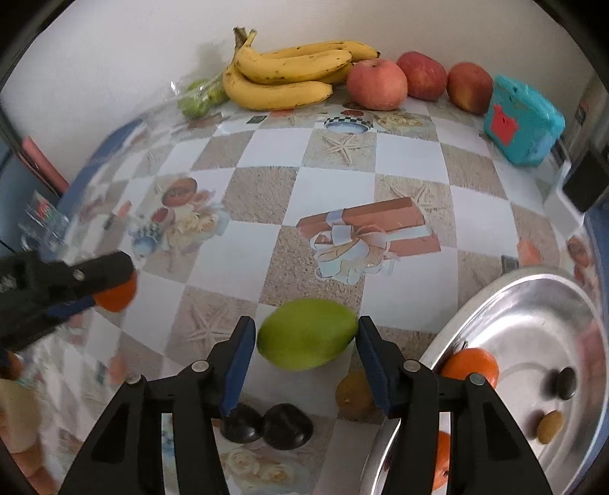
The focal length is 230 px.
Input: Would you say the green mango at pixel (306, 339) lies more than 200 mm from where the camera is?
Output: No.
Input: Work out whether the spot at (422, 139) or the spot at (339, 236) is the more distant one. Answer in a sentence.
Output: Given the spot at (422, 139) and the spot at (339, 236), the farther one from the lens is the spot at (422, 139).
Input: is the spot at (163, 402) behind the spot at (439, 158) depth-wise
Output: No.
